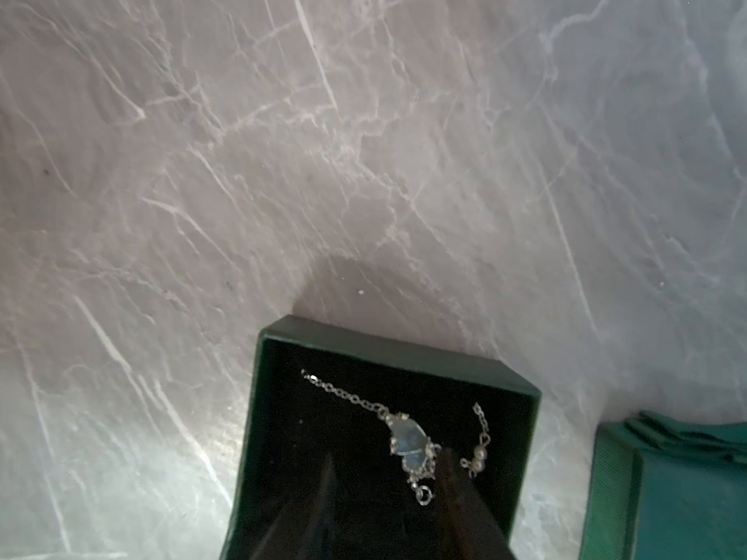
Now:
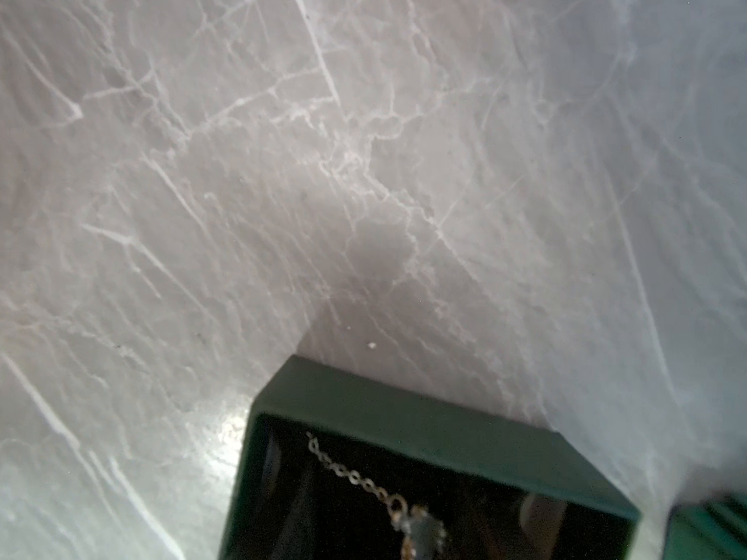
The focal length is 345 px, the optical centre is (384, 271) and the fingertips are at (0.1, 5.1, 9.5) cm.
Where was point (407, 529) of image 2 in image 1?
[391, 426]
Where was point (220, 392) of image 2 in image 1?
[242, 328]
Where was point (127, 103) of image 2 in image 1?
[179, 107]
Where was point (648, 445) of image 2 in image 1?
[578, 373]
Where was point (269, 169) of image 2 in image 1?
[283, 157]
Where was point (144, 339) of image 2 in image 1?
[185, 286]
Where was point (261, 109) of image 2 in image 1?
[279, 113]
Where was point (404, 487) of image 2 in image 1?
[384, 400]
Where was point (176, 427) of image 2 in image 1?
[208, 356]
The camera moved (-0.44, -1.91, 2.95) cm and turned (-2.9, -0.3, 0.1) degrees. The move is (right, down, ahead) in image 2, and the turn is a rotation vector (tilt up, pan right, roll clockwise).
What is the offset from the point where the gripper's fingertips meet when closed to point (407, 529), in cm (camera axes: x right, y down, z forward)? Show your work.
Same point in image 1: (391, 426)
Lens distortion: small
Corrected for the turn = (391, 426) rotated by (2.9, 0.3, -0.1) degrees = (393, 405)
Disparity in y = 405 - 529 = -124 px
Pixels from centre = 405 - 271 = 134 px
Depth = (focal length * move down - pixels from centre * move ahead) / disparity = (345 * (-1.91) - 134 * 2.95) / (-124) = (-658.95 - 395.3) / (-124) = -1054.25 / (-124) = 8.5 cm
Right of the camera ~ 0.6 cm
Down from the camera ~ 5.9 cm
Offset = (right, down, depth) - fingertips = (0.6, 5.9, 8.5) - (0.1, 5.1, 9.5) = (0.5, 0.8, -1.0) cm
Between the fingers? yes
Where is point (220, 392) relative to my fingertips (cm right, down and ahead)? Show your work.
Same point in image 1: (242, 328)
Lens distortion: small
Corrected for the turn = (242, 328) rotated by (2.9, 0.3, -0.1) degrees = (245, 310)
Disparity in y = 310 - 392 = -82 px
Pixels from centre = 310 - 271 = 39 px
Depth = (focal length * move down - pixels from centre * move ahead) / disparity = (345 * (-1.91) - 39 * 2.95) / (-82) = (-658.95 - 115.05) / (-82) = -774 / (-82) = 9.4 cm
Right of the camera ~ -4.5 cm
Down from the camera ~ 3.1 cm
Offset = (right, down, depth) - fingertips = (-4.5, 3.1, 9.4) - (0.1, 5.1, 9.5) = (-4.6, -2.0, -0.1) cm
Between the fingers? maybe
